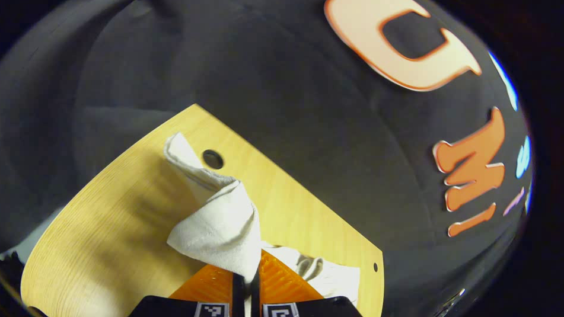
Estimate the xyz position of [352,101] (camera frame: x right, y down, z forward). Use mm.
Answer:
(154, -140, 372)

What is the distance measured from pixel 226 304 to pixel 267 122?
0.430 meters

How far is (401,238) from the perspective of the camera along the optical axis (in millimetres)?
667

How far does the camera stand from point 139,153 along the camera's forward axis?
279mm

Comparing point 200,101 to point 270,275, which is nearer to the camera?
point 270,275

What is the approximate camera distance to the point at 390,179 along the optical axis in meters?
0.478

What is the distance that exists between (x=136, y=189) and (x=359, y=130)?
18.32 inches

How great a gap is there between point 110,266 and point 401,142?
0.613 metres

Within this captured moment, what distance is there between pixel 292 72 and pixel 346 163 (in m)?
0.288

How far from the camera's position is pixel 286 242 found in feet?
1.304

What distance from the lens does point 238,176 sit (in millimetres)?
428

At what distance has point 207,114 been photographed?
0.499 meters

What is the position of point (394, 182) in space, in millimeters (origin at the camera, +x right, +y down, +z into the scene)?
(334, 70, 483)

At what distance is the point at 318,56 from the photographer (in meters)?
0.323

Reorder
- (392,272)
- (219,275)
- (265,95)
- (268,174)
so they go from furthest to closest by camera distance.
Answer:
(392,272), (268,174), (265,95), (219,275)

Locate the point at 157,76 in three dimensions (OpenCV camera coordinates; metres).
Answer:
(-0.262, -0.218, 0.319)

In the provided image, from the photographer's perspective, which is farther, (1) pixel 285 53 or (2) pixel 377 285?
(2) pixel 377 285

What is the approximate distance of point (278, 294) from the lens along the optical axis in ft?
0.238

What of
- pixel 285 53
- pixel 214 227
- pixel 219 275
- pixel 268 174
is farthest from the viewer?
pixel 268 174

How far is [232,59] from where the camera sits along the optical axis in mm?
347

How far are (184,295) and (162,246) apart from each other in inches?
7.94

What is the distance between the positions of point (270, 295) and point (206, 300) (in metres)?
0.032

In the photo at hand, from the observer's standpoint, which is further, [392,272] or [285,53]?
[392,272]
